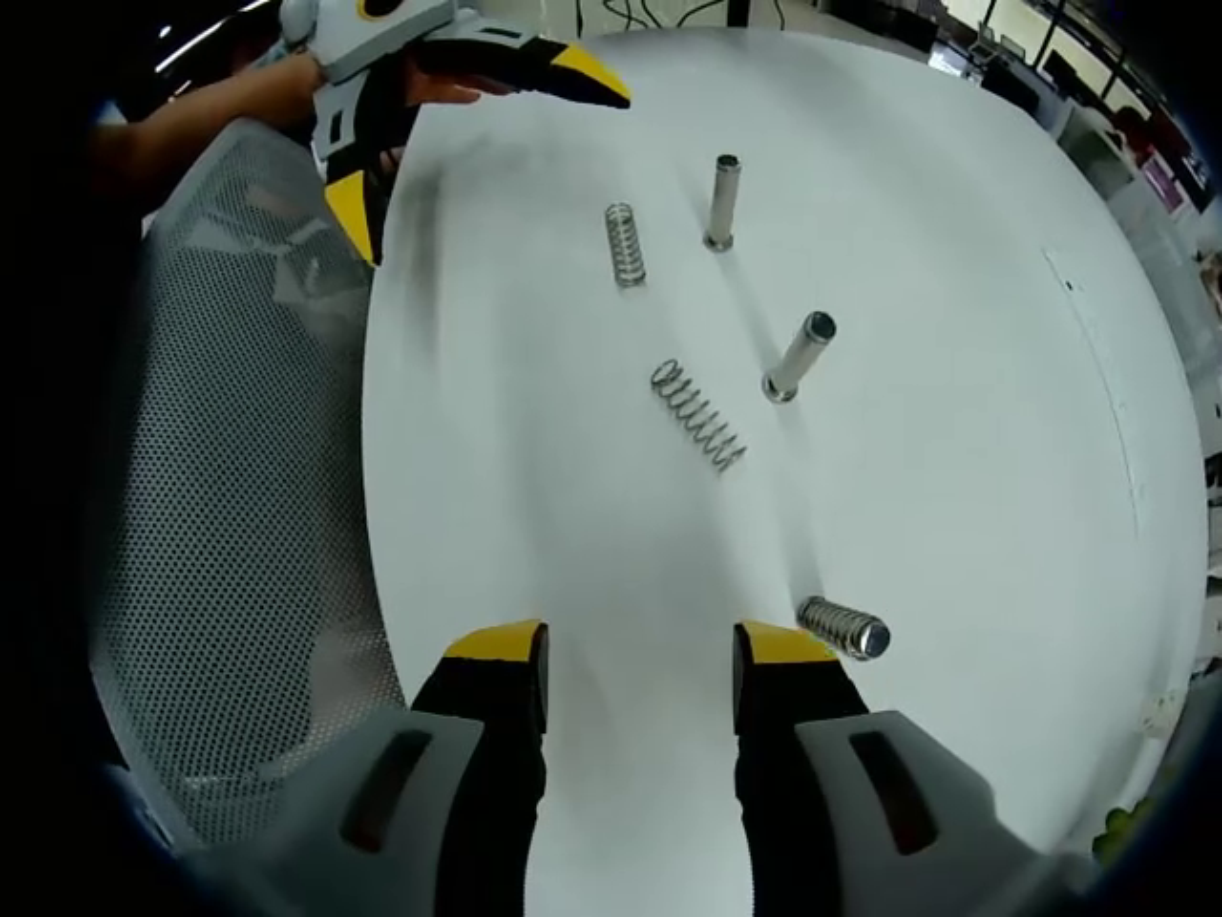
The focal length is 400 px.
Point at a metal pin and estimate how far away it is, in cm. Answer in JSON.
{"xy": [816, 333], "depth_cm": 12.0}
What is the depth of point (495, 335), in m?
0.194
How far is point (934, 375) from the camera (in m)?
0.169
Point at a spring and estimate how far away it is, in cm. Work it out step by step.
Location: (673, 383)
Opposite edges: (659, 367), (734, 462)
Size in pixels = √((734 − 659)² + (462 − 367)²) = 121 px
True size ≈ 5.4 cm
Depth = focal length × true size ÷ size in pixels = 400 × 5.4 ÷ 121 = 17.9 cm
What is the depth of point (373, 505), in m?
0.176
